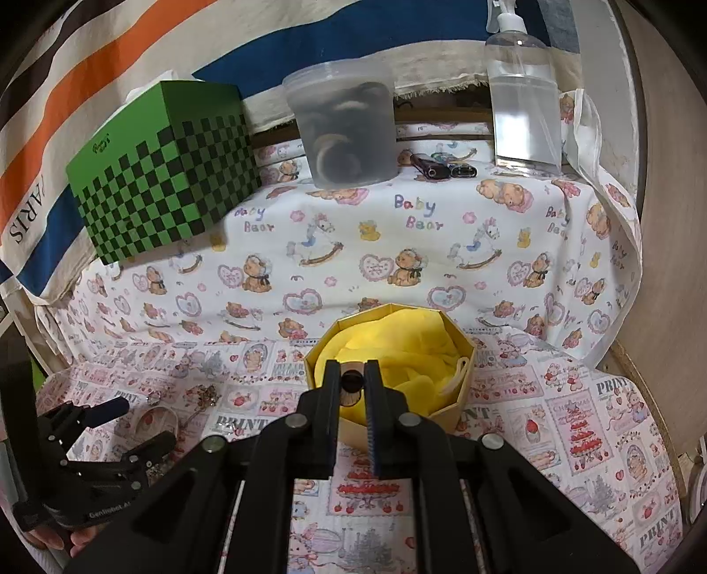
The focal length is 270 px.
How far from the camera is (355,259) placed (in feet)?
0.731

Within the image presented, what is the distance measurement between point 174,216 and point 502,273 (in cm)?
27.9

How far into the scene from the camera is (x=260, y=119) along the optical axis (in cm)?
23.7

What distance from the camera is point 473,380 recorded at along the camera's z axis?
19.8cm

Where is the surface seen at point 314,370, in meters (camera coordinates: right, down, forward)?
(-0.028, 0.055, 0.200)

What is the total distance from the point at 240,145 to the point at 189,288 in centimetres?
15.9

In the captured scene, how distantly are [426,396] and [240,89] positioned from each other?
33.5 cm

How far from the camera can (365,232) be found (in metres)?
0.206

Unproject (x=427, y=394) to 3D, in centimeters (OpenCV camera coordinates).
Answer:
(4.4, 5.5, 14.5)

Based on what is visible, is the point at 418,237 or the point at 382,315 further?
the point at 382,315

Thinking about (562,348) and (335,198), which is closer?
(335,198)

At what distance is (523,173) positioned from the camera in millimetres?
184

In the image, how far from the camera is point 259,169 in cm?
27.7

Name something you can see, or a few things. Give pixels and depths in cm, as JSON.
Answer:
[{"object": "yellow-lined box", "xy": [459, 399], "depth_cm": 14.5}]

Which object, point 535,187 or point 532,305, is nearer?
point 535,187

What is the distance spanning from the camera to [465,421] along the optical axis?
16.8 centimetres

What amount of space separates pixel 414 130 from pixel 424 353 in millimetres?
229

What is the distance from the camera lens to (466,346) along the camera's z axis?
0.184 m
